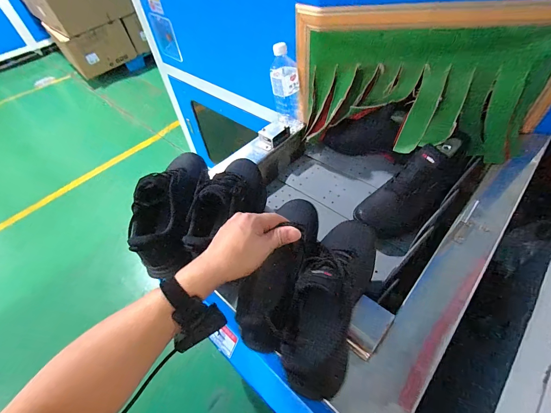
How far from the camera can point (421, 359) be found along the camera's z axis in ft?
1.35

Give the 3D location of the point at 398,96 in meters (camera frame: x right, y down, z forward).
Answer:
(0.307, -0.275, 0.702)

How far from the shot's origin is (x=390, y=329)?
17.40 inches

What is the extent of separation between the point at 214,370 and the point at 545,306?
3.445ft

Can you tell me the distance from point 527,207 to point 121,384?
166.0cm

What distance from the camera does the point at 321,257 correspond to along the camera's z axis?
0.42 meters

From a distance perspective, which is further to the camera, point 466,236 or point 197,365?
point 197,365

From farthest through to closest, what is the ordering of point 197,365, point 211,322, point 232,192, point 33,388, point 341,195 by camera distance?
point 197,365, point 341,195, point 232,192, point 211,322, point 33,388

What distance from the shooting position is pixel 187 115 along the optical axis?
142.5 cm

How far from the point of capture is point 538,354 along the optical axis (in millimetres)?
436

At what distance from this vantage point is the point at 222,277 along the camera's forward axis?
358mm

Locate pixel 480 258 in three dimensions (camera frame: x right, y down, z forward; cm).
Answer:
(37.1, 9.5, 51.0)

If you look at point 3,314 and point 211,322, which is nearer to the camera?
point 211,322

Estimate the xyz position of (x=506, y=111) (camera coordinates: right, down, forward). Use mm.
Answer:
(526, -216, 641)

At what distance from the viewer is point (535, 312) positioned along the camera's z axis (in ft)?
1.72

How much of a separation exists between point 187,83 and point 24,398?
50.52 inches

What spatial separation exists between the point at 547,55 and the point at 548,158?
36.21 inches

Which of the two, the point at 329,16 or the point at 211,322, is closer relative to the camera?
the point at 211,322

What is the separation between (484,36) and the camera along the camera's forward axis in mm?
584

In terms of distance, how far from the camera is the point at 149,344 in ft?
1.06

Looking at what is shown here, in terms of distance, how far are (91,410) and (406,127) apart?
0.73m

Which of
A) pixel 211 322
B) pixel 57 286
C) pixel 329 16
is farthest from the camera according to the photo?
pixel 57 286

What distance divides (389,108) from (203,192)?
1.653ft
